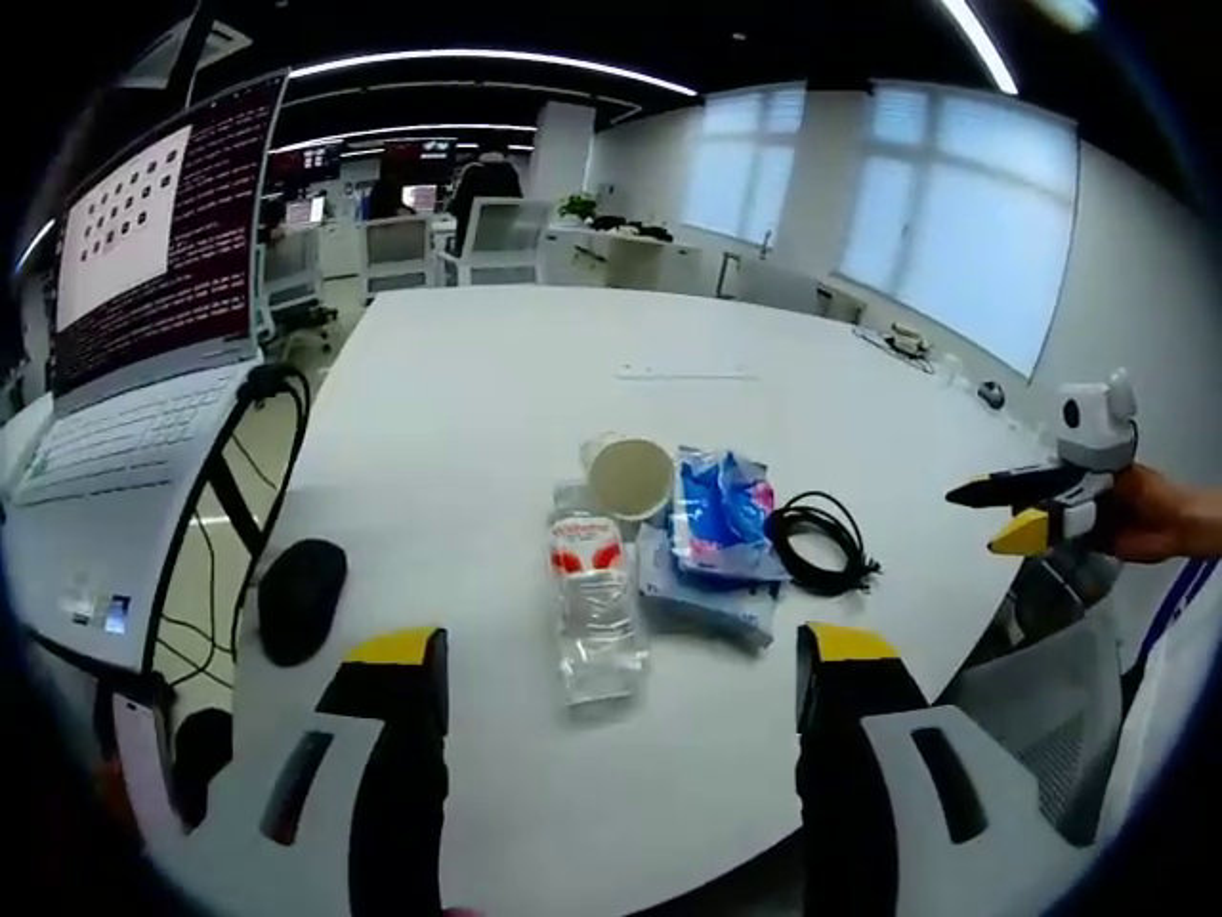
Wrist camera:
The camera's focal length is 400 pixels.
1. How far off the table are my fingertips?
135 mm
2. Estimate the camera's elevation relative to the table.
247 mm
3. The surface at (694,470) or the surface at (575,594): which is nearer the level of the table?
The surface at (694,470)
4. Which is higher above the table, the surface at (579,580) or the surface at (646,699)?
The surface at (579,580)
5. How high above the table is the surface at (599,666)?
19 mm
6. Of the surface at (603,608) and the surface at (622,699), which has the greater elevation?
The surface at (603,608)
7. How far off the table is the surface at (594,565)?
55 mm
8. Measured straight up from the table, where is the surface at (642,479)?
52 mm
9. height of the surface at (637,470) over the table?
59 mm
